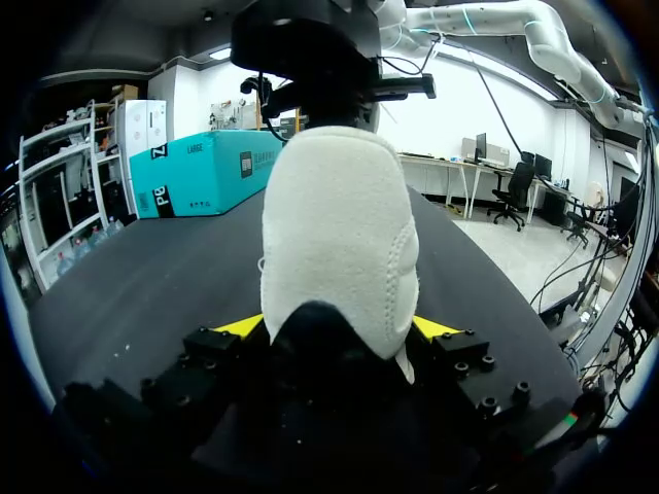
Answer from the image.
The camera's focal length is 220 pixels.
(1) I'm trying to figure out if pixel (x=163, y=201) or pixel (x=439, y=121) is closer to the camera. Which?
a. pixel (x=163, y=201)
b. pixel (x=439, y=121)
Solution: a
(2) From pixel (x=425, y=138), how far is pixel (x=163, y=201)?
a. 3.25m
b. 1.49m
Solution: a
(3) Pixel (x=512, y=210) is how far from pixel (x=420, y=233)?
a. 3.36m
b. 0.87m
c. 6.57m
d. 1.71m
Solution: a
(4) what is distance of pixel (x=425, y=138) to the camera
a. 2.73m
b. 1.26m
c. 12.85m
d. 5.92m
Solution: a
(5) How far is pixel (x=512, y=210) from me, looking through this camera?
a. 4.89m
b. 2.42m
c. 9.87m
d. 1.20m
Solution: b
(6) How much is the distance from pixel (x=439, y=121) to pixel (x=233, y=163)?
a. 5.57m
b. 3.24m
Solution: b
